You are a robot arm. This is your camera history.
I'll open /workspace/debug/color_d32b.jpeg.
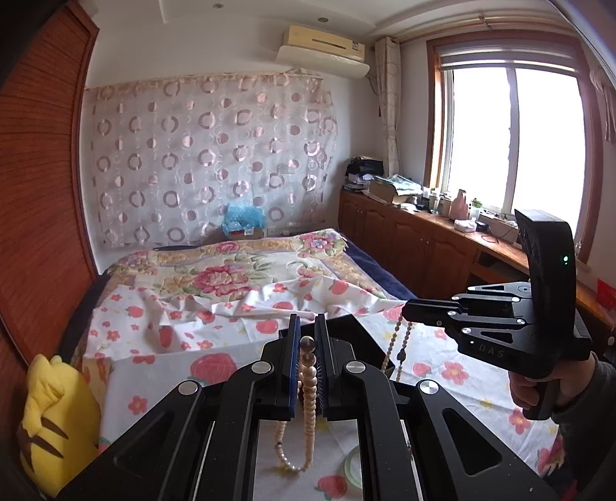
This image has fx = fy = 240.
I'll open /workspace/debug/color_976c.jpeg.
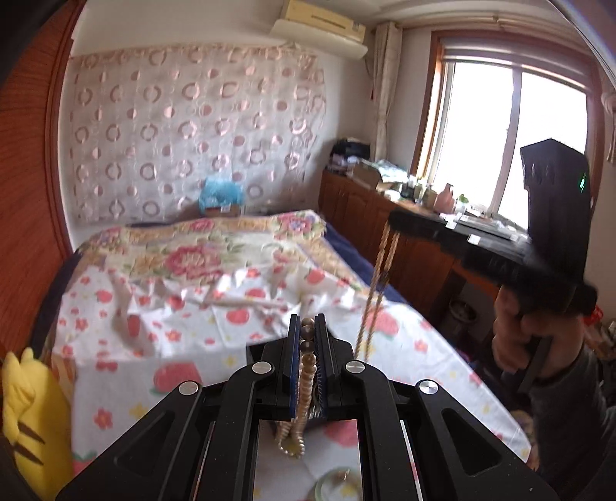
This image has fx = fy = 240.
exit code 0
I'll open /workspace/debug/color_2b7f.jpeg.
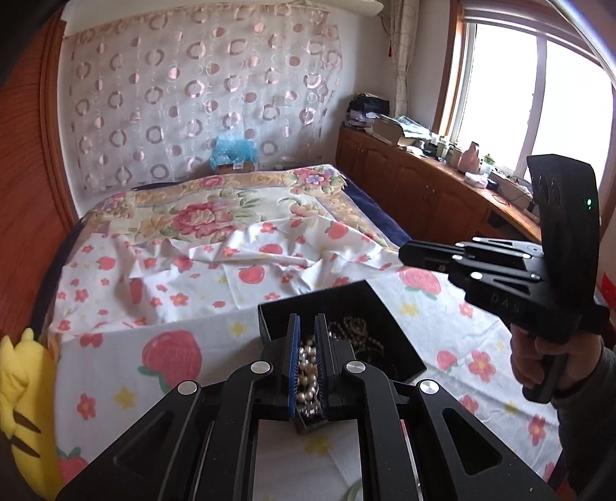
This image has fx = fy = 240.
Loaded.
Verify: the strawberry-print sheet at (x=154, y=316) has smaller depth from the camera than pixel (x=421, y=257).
no
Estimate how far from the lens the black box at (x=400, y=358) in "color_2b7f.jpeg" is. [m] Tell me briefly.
Looks like 0.219 meters.
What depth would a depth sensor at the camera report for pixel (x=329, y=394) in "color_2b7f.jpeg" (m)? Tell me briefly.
Roughly 0.071 meters.
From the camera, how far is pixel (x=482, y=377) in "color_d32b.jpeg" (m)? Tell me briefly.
That's 0.303 meters.
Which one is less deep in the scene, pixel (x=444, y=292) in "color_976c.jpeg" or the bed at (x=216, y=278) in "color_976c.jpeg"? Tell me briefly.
It's the bed at (x=216, y=278) in "color_976c.jpeg".
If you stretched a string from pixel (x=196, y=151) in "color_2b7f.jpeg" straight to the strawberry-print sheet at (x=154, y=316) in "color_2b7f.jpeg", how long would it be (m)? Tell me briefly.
Close to 1.594 meters.
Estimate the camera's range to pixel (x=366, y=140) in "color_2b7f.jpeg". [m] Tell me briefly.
That's 1.702 meters.
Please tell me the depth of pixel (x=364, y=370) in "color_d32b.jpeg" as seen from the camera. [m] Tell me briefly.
I'd estimate 0.075 meters.
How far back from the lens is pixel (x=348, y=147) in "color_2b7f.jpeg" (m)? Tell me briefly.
The depth is 1.935 meters.
